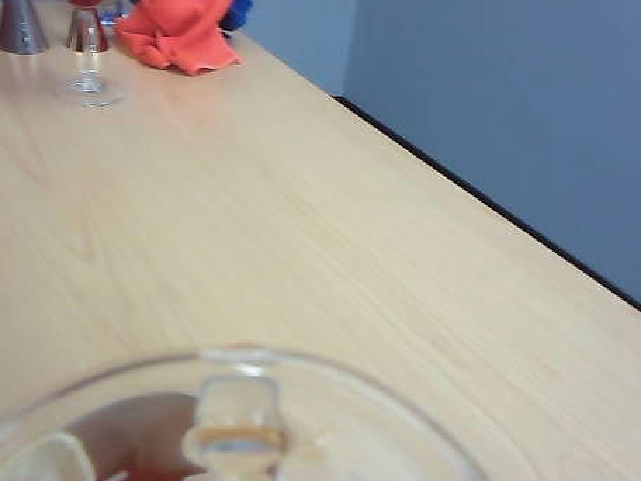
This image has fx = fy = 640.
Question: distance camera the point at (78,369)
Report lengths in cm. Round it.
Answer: Around 40cm.

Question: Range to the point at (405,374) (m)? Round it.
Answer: Around 0.44m.

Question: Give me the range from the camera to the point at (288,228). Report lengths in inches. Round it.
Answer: Around 22in.

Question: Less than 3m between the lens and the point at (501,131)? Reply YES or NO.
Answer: YES.

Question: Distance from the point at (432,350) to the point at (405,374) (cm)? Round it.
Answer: Around 4cm.

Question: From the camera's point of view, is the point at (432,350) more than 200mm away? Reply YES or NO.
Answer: YES.

